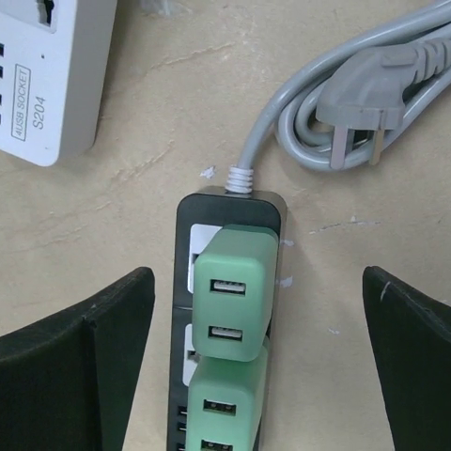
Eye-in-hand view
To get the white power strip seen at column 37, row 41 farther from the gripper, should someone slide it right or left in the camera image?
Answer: left
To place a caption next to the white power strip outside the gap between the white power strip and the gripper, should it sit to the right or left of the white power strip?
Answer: left
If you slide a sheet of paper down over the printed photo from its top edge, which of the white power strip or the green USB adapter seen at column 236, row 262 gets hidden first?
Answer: the white power strip
